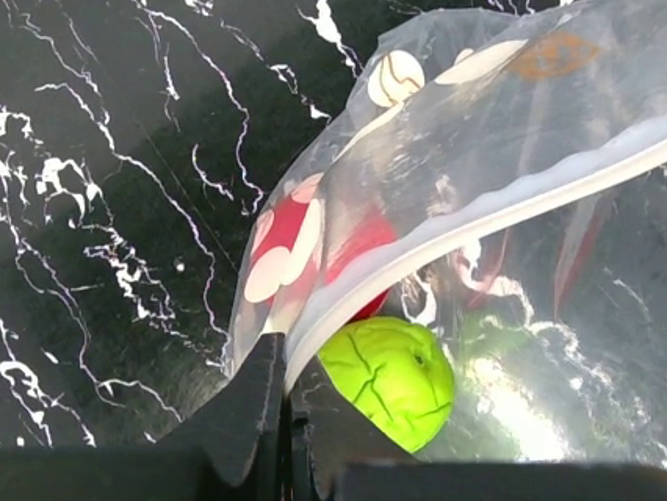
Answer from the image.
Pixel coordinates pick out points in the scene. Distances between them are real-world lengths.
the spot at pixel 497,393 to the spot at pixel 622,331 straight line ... 0.078 m
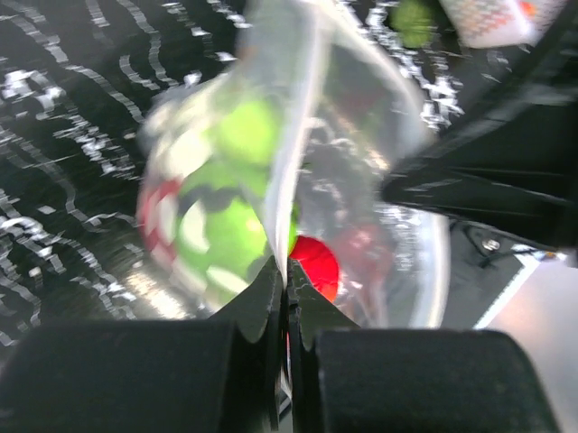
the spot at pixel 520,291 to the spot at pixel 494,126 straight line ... 0.441 m
